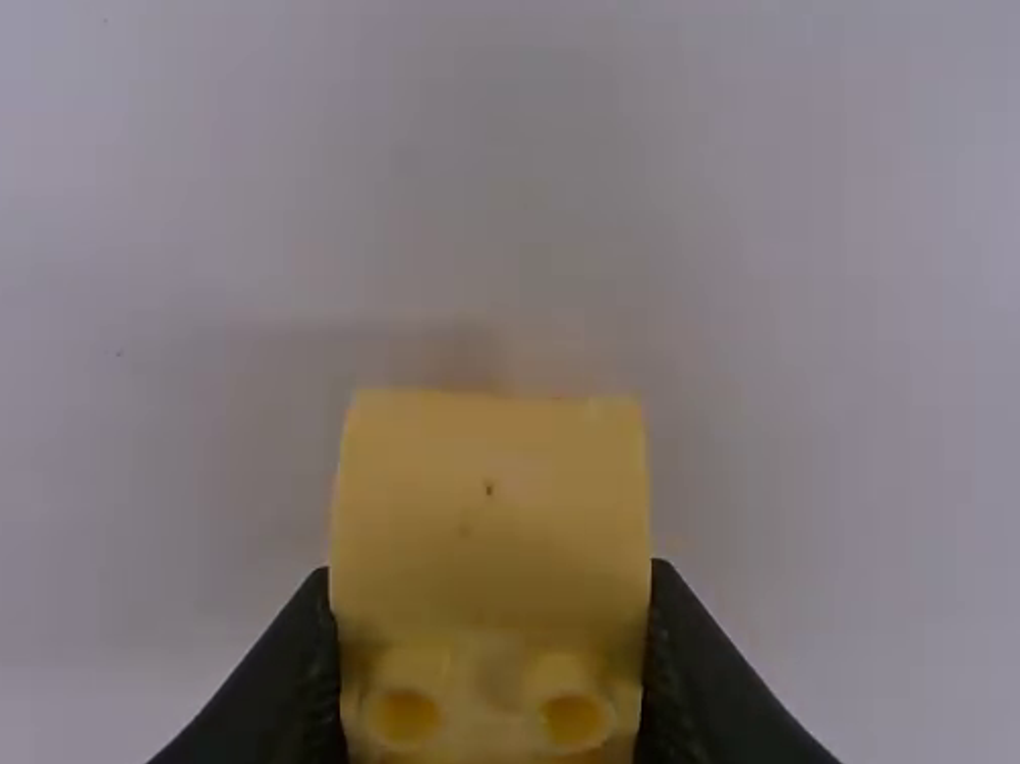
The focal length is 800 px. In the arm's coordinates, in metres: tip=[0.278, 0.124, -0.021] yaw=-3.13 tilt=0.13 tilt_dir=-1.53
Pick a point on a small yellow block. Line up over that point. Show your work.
Small yellow block: pixel (489, 512)
Spot straight below the gripper: (494, 610)
Gap right in the image ≈ -0.001 m
Gap up in the image ≈ 0.020 m
Image right, in the arm's axes = (cos(yaw), sin(yaw)) = (cos(-3.13), sin(-3.13)) = (-1.000, -0.012)
Image up, in the arm's axes = (-sin(yaw), cos(yaw)) = (0.012, -1.000)
Move = gap right * image right + gap up * image up = -0.001 * (-1.000, -0.012) + 0.020 * (0.012, -1.000) = (0.001, -0.020) m
New position = tip + move = (0.278, 0.124) + (0.001, -0.020) = (0.279, 0.104) m
Length of the move = sqrt(0.001^2 + (-0.020)^2) = 0.02002 m
Lined up to begin with (within 0.02 m)? 0.02002 >= 0.02, so no
